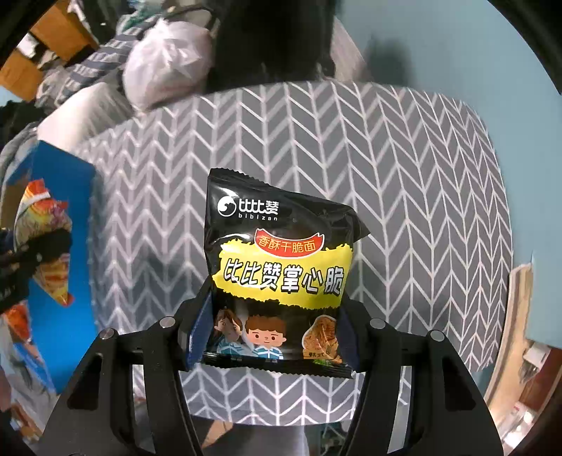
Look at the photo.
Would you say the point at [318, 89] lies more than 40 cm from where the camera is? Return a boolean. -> False
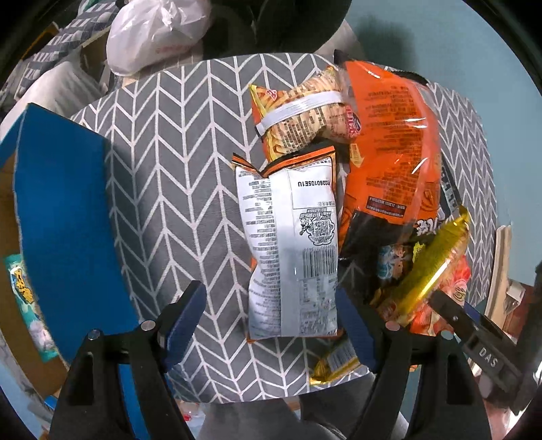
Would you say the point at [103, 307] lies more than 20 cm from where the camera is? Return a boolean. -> False
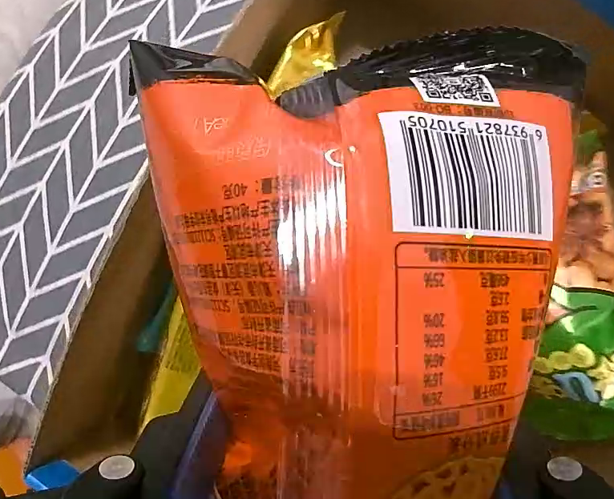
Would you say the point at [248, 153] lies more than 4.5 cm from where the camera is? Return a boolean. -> True
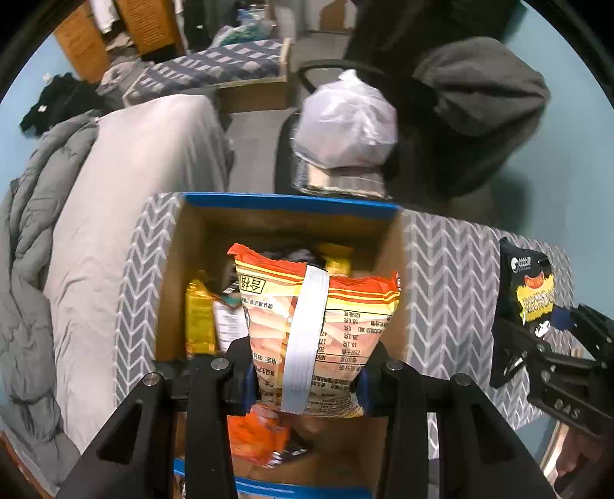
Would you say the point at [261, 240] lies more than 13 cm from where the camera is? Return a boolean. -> True
